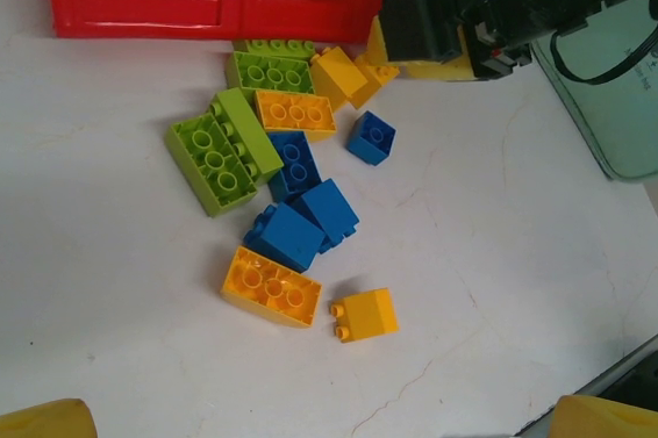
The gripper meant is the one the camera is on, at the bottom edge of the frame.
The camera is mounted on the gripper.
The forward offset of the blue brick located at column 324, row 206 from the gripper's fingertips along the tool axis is 0.232m.
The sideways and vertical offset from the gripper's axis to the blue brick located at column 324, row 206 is 0.005m right and 0.038m down.
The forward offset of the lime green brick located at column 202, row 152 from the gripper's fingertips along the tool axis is 0.231m.
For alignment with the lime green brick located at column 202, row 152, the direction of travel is left.
